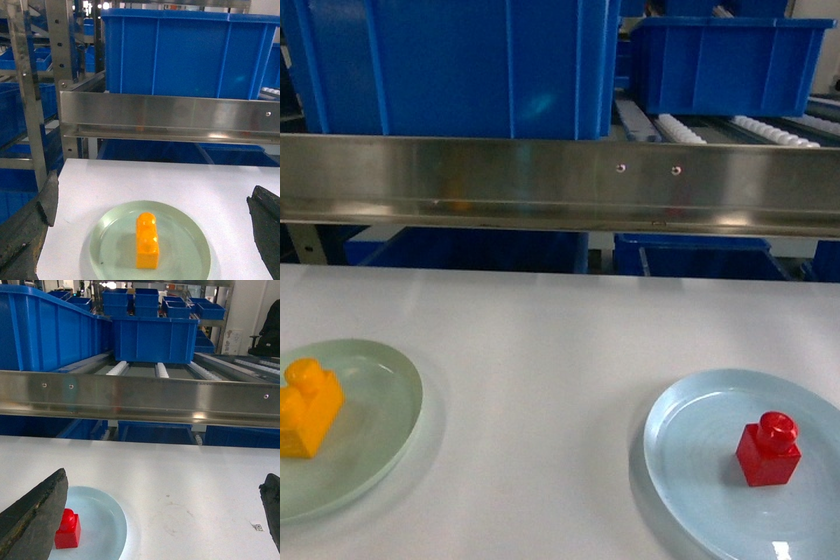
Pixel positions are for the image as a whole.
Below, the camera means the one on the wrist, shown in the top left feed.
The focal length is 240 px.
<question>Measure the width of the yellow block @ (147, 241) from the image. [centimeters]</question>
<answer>3.1</answer>
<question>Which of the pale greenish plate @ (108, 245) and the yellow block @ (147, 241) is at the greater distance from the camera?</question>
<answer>pale greenish plate</answer>
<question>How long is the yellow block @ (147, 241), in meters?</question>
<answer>0.078</answer>
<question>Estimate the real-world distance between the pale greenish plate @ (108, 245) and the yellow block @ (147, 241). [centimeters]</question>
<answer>8.0</answer>
